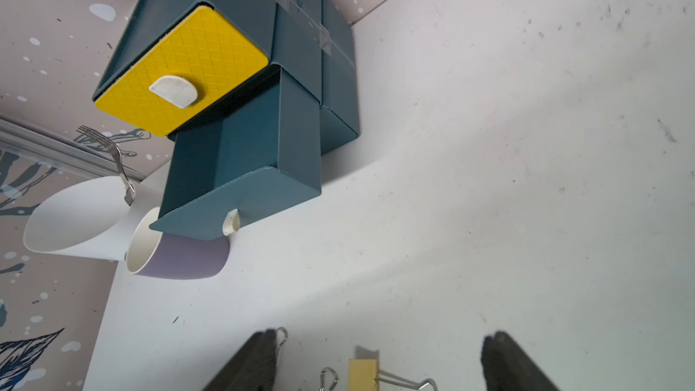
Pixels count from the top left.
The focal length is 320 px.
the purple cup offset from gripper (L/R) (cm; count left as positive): 26.6
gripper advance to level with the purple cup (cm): 24.3
